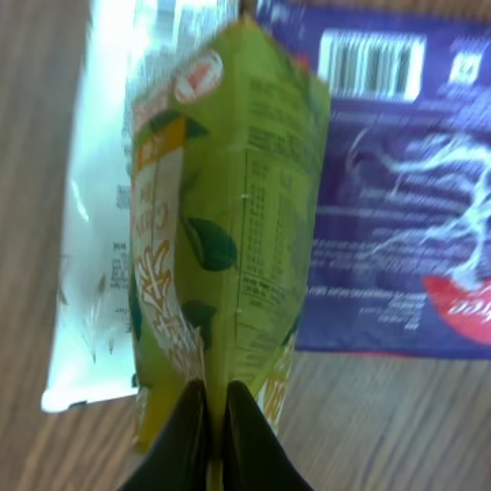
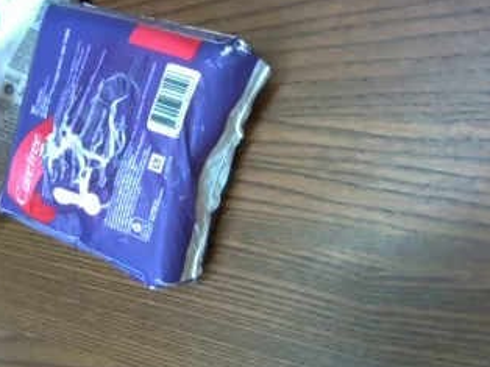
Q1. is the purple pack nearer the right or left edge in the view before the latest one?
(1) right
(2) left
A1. (1) right

